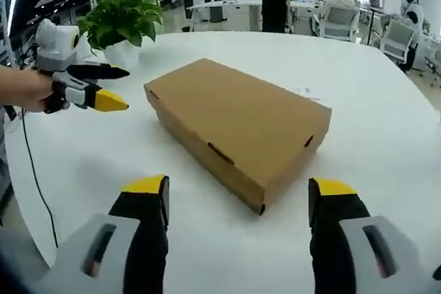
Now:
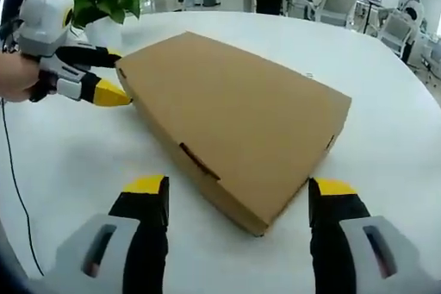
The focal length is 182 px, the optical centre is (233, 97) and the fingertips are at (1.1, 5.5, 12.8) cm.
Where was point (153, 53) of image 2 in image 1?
[177, 78]
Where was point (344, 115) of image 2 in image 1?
[326, 122]
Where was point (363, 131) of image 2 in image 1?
[357, 134]
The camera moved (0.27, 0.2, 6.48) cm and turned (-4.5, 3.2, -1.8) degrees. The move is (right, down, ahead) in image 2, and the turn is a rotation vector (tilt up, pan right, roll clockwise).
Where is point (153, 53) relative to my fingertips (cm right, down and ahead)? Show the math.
In image 1: (177, 78)
Lens distortion: too large to triangulate
Depth ≈ 24.5 cm
Right of the camera ≈ -11.8 cm
Down from the camera ≈ -6.6 cm
Offset = (right, down, depth) - fingertips = (-11.8, -6.6, 24.5) - (1.1, 5.5, 12.8) = (-12.9, -12.1, 11.7) cm
Would the fingertips close on that exact spot? no
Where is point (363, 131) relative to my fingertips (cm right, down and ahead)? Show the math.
In image 1: (357, 134)
Lens distortion: too large to triangulate
Depth ≈ 23.9 cm
Right of the camera ≈ 21.4 cm
Down from the camera ≈ 5.5 cm
Offset = (right, down, depth) - fingertips = (21.4, 5.5, 23.9) - (1.1, 5.5, 12.8) = (20.3, 0.0, 11.1) cm
Would the fingertips close on that exact spot? no
